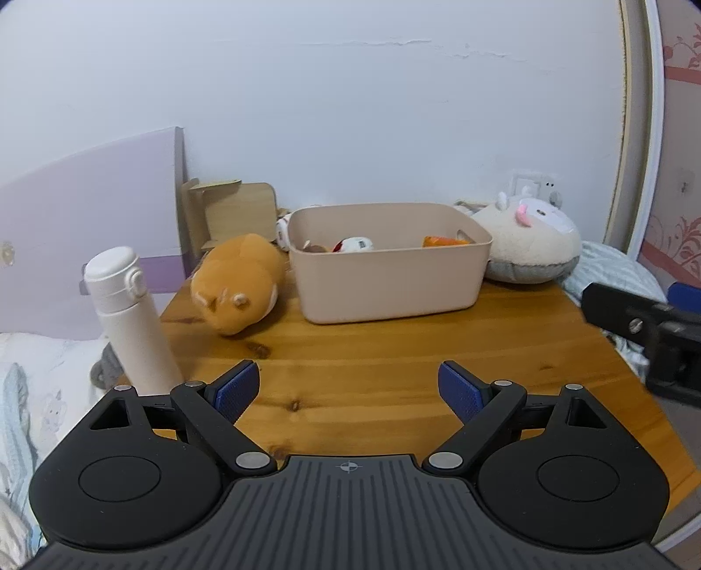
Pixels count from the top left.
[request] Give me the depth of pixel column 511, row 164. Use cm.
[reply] 68.9 cm
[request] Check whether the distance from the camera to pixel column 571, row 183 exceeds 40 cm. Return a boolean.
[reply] true
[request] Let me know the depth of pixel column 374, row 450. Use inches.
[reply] 11.3 in
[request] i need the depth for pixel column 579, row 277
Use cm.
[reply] 56.9 cm
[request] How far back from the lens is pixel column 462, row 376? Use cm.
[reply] 11.6 cm
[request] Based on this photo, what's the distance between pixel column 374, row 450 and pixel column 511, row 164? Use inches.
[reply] 28.0 in
